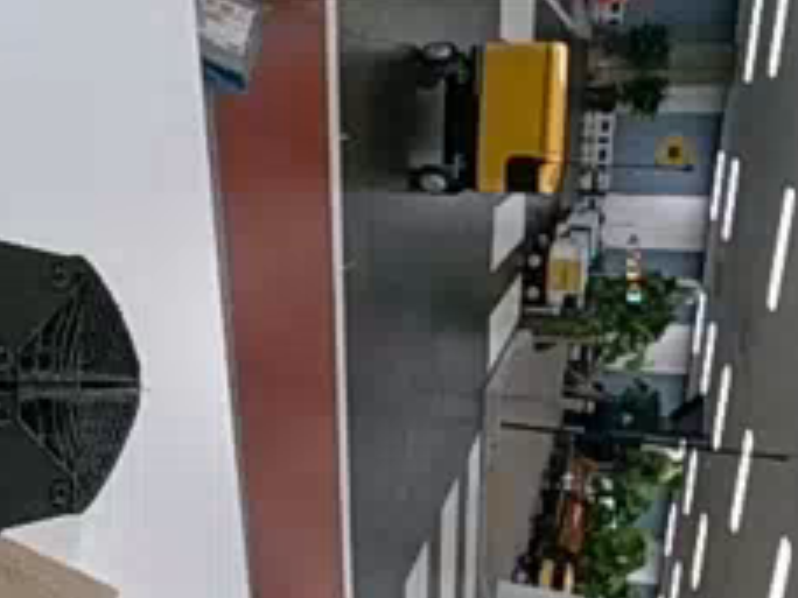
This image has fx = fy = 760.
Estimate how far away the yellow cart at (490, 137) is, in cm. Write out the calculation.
Actual size ≈ 69.5 cm
Edge pixels: (490, 47), (490, 190)
Size in the image = 190 - 47 = 143 px
Depth = focal length × actual size / size in the image = 760 × 69.5 / 143 = 369.4 cm
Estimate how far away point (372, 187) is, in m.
3.46
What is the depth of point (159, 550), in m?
0.53
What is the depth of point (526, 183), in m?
3.86
